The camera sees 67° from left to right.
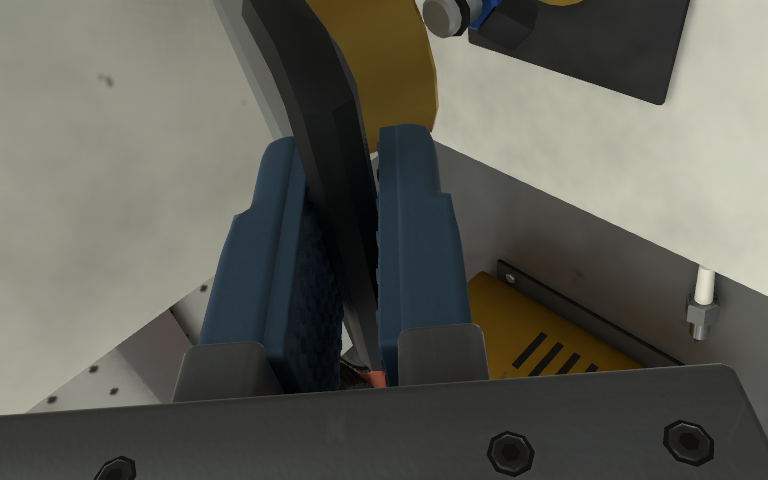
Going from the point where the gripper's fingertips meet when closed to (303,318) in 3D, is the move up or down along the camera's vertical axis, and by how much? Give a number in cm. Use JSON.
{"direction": "down", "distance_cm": 2.2}

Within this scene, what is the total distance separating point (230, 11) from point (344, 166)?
0.115 meters

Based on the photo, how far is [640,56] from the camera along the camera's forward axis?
22.8 cm

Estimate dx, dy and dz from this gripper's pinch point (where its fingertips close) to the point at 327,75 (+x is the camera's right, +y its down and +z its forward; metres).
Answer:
(-0.003, -0.016, -0.041)

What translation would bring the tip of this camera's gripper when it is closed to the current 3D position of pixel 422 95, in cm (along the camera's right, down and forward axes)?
(1.5, -2.9, 2.4)

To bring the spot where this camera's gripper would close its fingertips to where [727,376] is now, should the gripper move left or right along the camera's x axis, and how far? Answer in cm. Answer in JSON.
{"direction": "right", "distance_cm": 4.2}

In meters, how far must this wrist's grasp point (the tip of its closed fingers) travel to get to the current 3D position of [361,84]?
0.034

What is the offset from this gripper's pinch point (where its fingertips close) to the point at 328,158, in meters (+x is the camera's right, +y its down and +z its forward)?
(-0.004, -0.004, -0.036)

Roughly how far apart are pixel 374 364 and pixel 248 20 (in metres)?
0.081

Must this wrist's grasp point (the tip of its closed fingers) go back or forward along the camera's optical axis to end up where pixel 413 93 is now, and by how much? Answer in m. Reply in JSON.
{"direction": "forward", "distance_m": 0.023}

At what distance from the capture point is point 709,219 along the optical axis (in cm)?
25.3

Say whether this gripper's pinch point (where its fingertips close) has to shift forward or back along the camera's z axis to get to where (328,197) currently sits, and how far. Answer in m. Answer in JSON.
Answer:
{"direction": "back", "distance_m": 0.030}

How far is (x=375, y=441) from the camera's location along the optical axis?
64 mm

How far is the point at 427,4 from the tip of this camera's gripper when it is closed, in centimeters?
8.7

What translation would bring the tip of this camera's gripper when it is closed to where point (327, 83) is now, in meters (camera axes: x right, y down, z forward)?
(-0.003, -0.015, -0.042)

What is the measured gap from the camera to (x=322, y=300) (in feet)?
0.361

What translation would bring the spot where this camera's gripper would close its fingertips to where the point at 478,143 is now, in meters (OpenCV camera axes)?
(0.059, -0.046, 0.203)

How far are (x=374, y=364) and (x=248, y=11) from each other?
82mm

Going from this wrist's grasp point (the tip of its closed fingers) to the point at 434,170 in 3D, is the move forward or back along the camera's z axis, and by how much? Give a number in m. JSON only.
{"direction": "back", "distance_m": 0.025}

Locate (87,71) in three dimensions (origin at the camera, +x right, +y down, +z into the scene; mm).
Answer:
(-110, -63, 217)
